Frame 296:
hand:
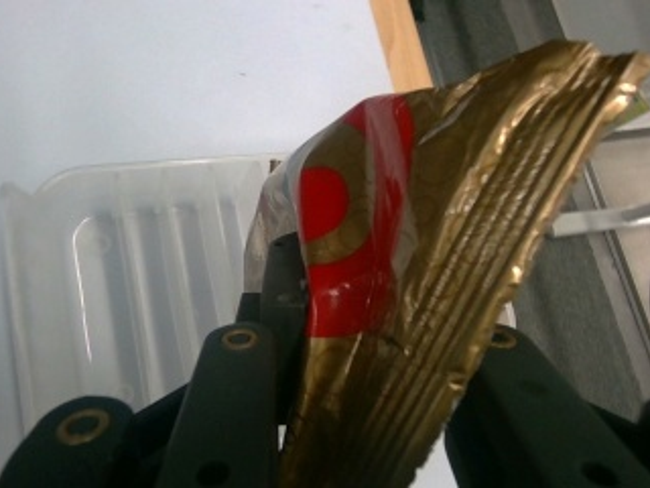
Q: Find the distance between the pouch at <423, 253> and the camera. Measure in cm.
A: ~6.4 centimeters.
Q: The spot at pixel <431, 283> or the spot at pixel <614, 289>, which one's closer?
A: The spot at pixel <431, 283>.
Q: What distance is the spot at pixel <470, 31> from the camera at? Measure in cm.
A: ~143.9 centimeters.
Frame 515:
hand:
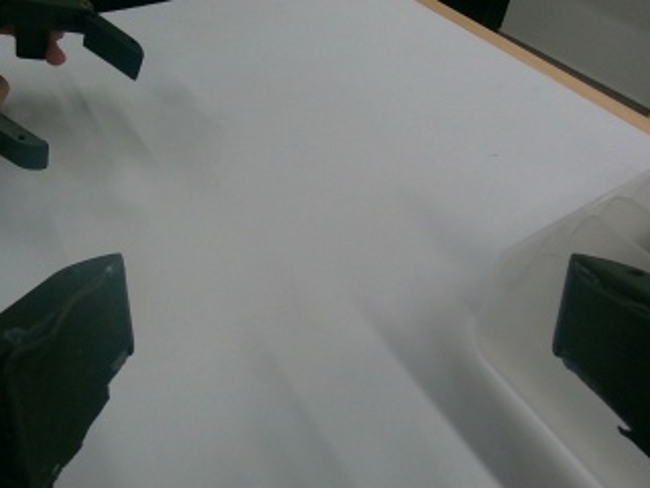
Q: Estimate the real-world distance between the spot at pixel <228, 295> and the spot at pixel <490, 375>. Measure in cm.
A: ~14.0 centimeters.
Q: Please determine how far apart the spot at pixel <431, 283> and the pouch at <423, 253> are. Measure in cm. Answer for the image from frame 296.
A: ~0.4 centimeters.
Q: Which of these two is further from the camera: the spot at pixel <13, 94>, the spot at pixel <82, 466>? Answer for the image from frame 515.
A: The spot at pixel <13, 94>.
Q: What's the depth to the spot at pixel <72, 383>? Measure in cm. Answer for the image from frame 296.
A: ~23.9 centimeters.
